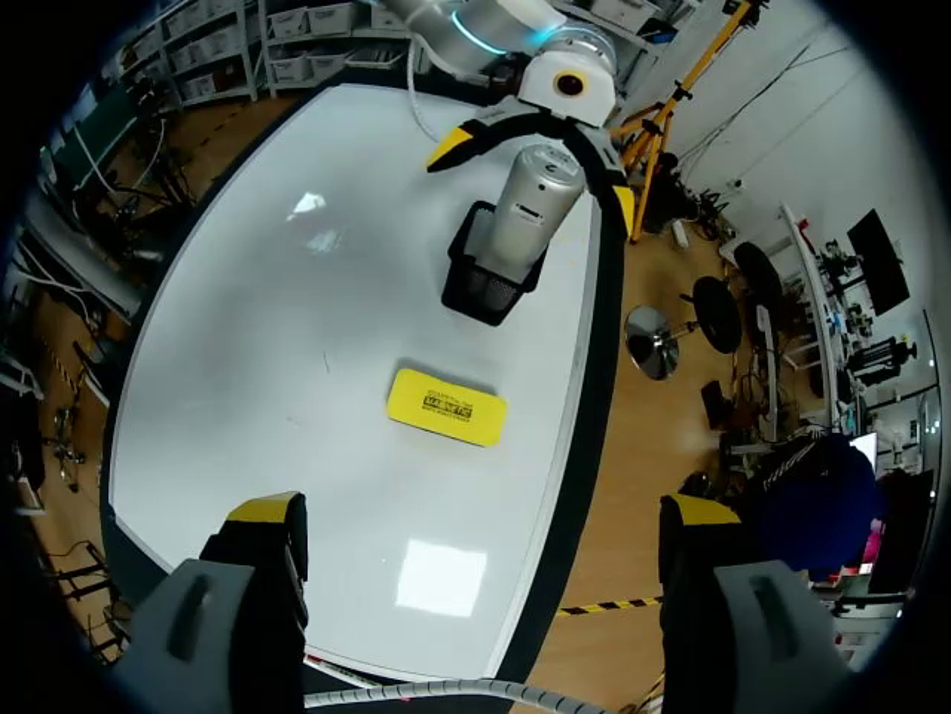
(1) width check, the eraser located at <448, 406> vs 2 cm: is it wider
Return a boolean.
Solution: True
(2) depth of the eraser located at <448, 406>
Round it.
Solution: Around 29 cm
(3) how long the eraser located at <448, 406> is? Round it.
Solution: Around 11 cm
